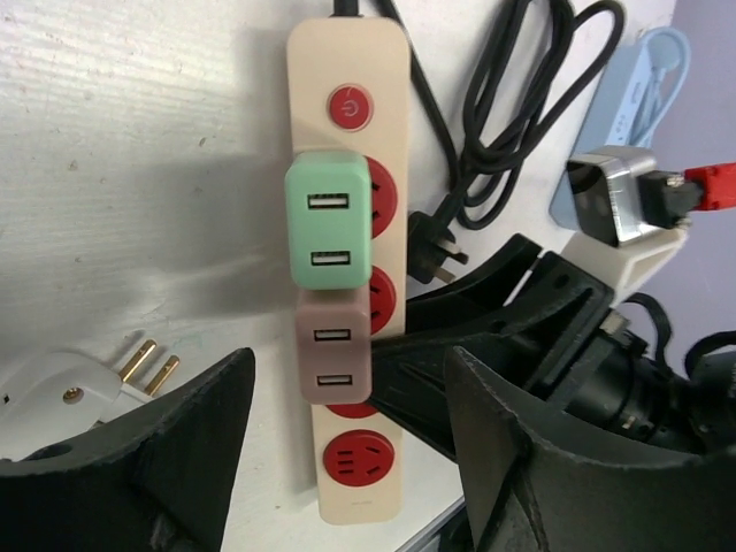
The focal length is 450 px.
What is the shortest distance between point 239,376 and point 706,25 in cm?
68.3

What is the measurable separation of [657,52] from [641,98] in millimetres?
48

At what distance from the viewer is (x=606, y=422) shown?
20.2cm

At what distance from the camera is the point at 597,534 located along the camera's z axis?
0.057 meters

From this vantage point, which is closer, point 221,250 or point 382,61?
point 382,61

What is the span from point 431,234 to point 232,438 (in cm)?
16.4

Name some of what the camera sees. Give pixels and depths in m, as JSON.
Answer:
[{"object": "green plug", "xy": [328, 236], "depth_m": 0.143}, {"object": "brown-pink plug", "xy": [335, 360], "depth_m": 0.158}, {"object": "white adapter", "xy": [70, 397], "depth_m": 0.146}]

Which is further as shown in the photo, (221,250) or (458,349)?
(221,250)

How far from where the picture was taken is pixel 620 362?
203 millimetres

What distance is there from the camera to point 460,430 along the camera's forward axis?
0.125 m

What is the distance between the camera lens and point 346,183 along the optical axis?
0.451ft

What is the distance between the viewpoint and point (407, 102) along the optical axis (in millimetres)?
164

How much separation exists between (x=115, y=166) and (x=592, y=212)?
7.82 inches

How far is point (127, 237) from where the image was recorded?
6.23 inches

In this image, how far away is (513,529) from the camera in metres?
0.081

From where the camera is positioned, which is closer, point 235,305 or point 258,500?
point 235,305

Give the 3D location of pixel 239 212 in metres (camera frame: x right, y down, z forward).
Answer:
(-0.057, -0.028, 0.187)

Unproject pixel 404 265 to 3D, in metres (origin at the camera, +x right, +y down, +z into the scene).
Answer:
(0.012, -0.006, 0.191)
